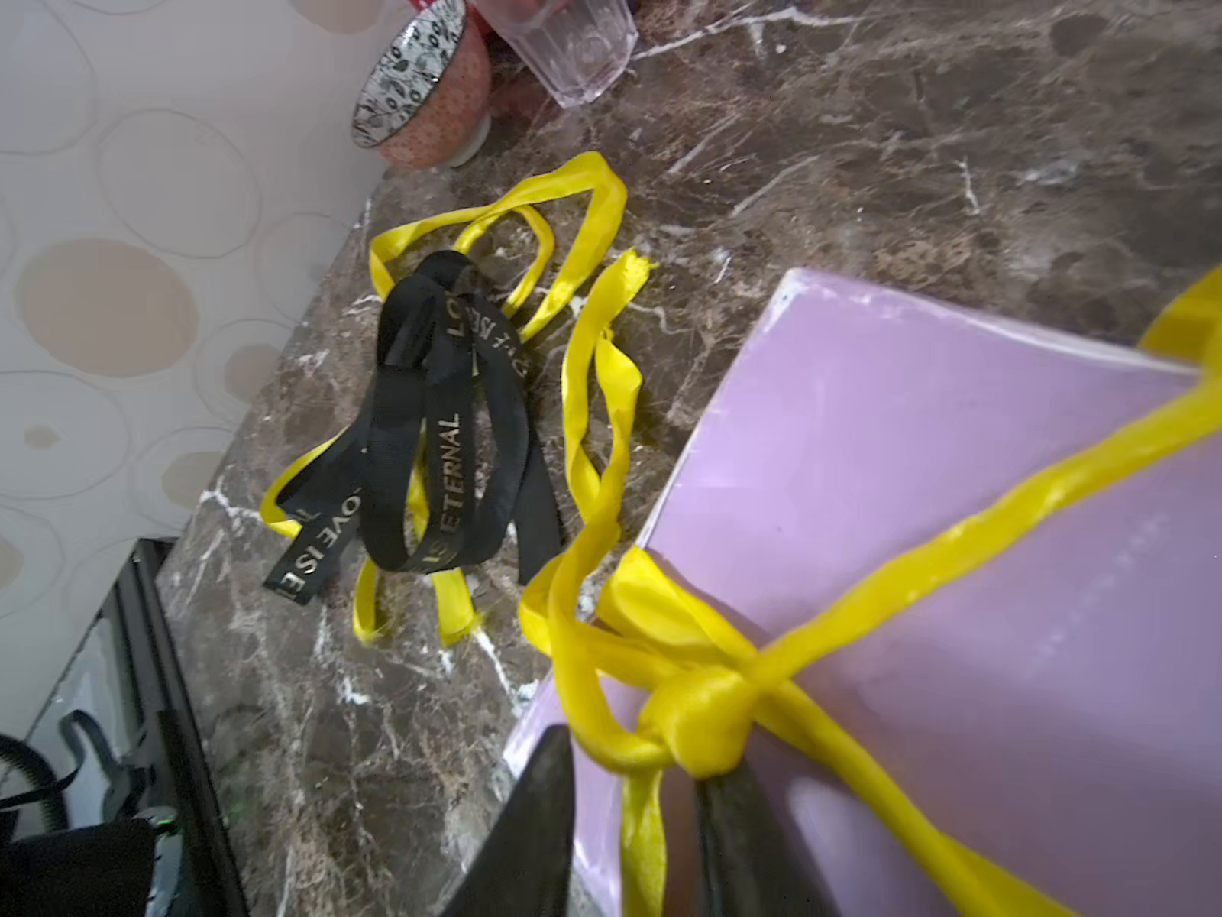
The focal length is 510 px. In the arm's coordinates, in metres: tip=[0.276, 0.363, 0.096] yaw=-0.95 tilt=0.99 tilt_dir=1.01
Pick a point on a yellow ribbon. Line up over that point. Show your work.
Yellow ribbon: pixel (693, 716)
Spot straight below the gripper: (635, 747)
Offset right in the image ≈ 0.018 m
Offset up in the image ≈ 0.005 m
Image right, in the arm's axes = (cos(yaw), sin(yaw)) = (cos(-0.95), sin(-0.95)) = (0.582, -0.813)
Image up, in the arm's axes = (-sin(yaw), cos(yaw)) = (0.813, 0.582)
Move = offset right × image right + offset up × image up = 0.018 × (0.582, -0.813) + 0.005 × (0.813, 0.582) = (0.015, -0.012) m
New position = tip + move = (0.276, 0.363) + (0.015, -0.012) = (0.291, 0.351) m
Length of the move = √(0.015² + (-0.012)²) = 0.019 m
Lined up before the move (within 0.02 m)? 0.019 < 0.02, so yes
